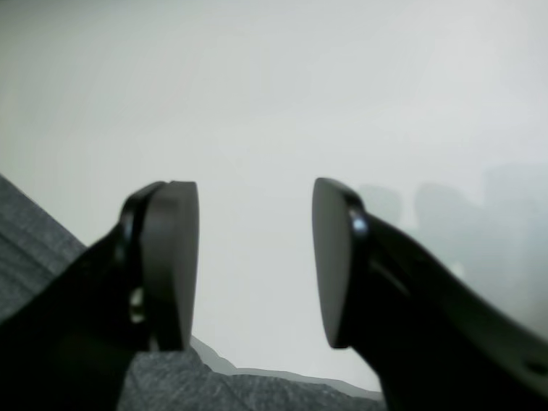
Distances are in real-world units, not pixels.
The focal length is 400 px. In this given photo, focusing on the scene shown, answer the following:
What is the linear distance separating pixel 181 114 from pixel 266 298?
0.570 feet

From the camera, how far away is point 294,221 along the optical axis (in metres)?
0.296

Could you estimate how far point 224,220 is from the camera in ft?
1.007

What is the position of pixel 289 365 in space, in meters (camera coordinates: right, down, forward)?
(0.010, 0.109, 0.268)

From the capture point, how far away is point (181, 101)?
1.135ft

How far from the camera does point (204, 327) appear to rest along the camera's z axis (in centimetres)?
28.5

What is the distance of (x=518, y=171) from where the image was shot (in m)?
0.277

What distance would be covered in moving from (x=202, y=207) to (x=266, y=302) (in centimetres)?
9.1

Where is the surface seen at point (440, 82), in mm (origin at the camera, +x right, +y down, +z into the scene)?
(123, -91, 304)

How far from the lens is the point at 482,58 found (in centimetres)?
30.3

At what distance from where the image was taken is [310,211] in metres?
0.296

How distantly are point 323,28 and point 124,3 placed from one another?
20.6cm

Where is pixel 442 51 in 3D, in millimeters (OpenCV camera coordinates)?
(127, -117, 310)

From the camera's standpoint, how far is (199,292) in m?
0.293

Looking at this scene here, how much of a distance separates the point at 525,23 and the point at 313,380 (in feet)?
0.980

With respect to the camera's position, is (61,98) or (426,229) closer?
(426,229)

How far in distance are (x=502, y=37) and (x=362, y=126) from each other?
12.0cm

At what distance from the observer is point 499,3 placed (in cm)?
31.2

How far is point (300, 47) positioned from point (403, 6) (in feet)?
0.285
